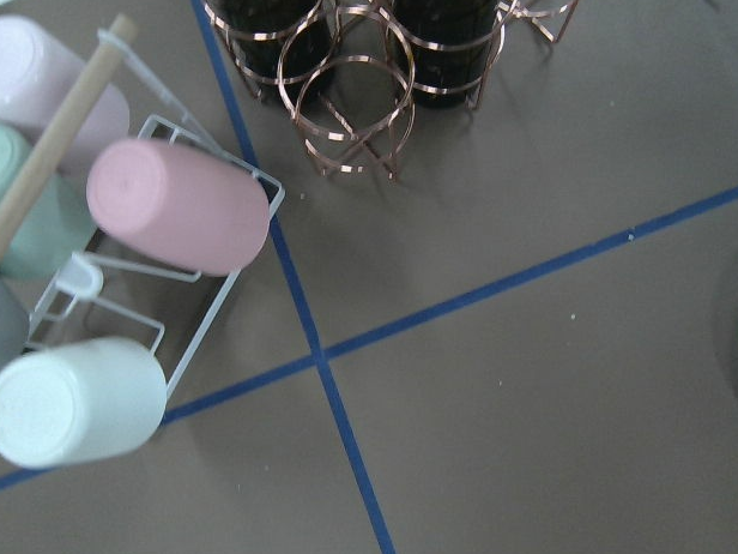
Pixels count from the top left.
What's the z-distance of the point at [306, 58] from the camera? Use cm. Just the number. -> 41.0
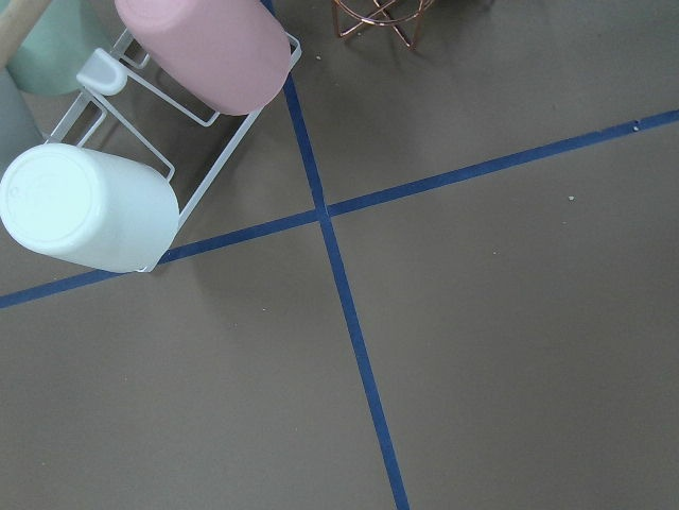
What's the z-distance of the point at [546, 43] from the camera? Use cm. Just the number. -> 40.2
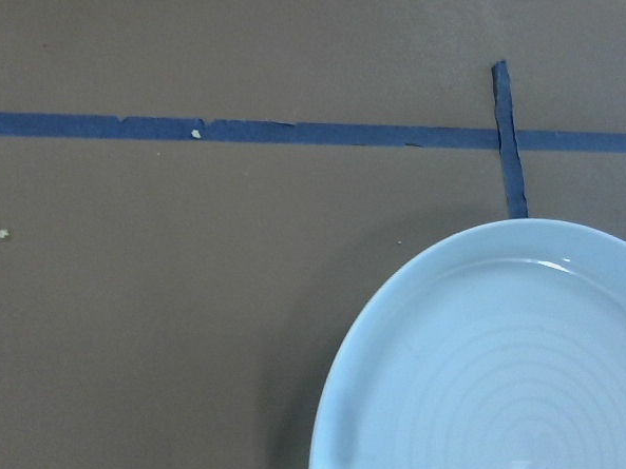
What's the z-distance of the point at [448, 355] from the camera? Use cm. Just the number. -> 18.9
